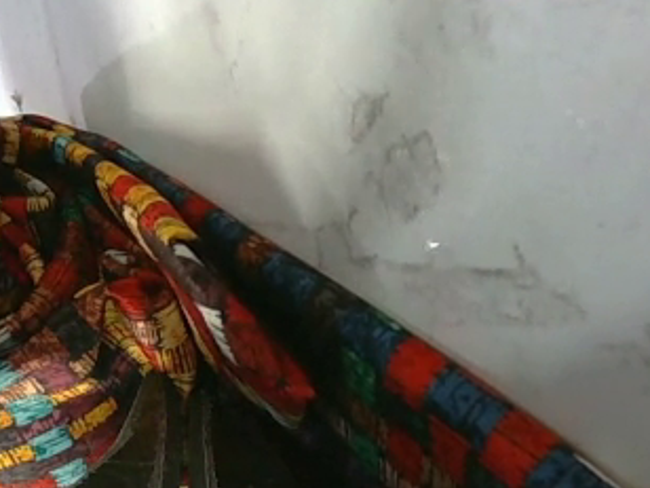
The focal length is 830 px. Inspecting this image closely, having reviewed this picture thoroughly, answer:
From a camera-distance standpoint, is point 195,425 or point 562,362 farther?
point 195,425

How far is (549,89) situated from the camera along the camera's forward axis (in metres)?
0.07

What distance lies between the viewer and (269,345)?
0.353ft

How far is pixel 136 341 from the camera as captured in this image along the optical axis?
5.00 inches

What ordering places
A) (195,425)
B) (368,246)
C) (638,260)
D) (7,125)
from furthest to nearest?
(7,125) → (195,425) → (368,246) → (638,260)

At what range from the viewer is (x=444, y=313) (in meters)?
0.09

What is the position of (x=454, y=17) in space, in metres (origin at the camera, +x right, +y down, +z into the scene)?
(0.010, -0.018, 0.070)

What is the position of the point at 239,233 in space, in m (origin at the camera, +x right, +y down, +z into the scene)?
(-0.012, -0.001, 0.115)

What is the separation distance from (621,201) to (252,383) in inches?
2.23

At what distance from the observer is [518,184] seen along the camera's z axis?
73mm

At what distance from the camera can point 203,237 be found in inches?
4.74

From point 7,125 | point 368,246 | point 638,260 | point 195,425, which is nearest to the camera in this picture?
point 638,260

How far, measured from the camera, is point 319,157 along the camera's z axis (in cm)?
9.3

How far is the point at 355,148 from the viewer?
0.287 feet

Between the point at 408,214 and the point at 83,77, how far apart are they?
0.248 feet

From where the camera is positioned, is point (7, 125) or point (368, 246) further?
point (7, 125)

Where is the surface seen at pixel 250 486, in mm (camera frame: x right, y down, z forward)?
(-8, 27, 92)

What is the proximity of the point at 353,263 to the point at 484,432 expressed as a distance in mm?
24

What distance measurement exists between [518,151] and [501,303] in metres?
0.02

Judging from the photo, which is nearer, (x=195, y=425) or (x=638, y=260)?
(x=638, y=260)

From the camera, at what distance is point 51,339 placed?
0.12 metres
